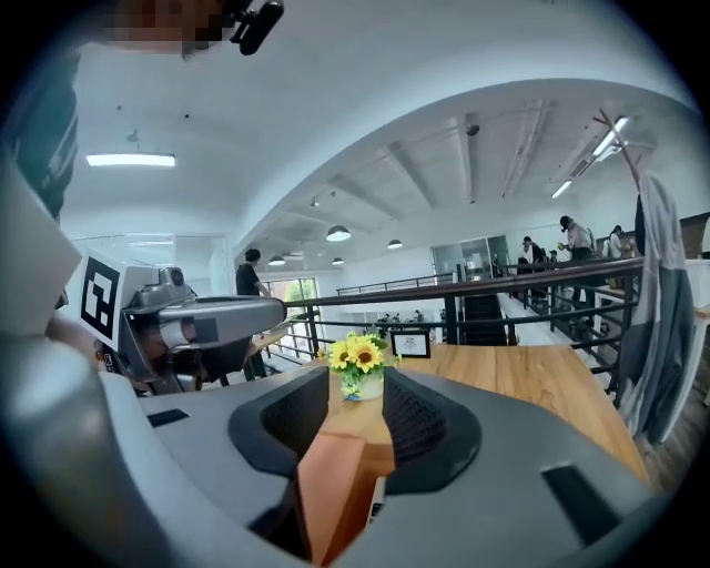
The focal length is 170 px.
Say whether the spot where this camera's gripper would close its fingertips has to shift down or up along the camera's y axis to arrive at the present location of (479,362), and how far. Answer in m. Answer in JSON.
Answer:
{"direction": "down", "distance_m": 0.207}

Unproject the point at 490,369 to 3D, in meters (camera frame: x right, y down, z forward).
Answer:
(0.414, 0.262, 0.405)

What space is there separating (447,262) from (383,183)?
3.760m

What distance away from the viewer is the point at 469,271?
554.3 cm

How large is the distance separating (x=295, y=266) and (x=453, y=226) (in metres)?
5.894

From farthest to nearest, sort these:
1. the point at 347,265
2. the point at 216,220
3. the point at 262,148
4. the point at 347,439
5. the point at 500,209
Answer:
1. the point at 347,265
2. the point at 500,209
3. the point at 216,220
4. the point at 262,148
5. the point at 347,439

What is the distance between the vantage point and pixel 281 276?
5.925 metres

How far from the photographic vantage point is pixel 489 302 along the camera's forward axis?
4424 mm

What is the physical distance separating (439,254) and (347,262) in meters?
3.834

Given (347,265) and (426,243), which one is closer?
(426,243)

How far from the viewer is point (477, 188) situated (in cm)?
387.7

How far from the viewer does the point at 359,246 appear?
7.011 meters

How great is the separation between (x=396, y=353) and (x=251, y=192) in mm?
3122

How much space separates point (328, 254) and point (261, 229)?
4.635 m

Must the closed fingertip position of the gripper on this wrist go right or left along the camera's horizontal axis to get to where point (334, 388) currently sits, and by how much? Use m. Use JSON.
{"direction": "left", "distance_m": 0.066}

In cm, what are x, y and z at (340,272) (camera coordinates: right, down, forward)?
(-76.9, -59.5, 756.7)

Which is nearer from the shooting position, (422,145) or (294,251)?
(422,145)

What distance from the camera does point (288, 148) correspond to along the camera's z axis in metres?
1.613

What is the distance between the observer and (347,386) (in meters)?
0.359

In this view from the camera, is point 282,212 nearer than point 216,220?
Yes

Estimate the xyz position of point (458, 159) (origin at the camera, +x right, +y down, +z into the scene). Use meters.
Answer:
(2.333, -2.901, 2.959)

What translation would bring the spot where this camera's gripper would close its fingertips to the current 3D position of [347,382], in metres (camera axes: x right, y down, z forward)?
(-0.015, 0.180, 0.264)

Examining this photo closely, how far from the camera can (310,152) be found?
4.554 ft

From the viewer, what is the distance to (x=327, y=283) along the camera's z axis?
23.184 feet

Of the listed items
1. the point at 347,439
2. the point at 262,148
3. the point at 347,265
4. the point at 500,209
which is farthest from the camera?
the point at 347,265

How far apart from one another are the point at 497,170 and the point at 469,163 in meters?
1.046

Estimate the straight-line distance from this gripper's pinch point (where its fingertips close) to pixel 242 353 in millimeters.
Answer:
119
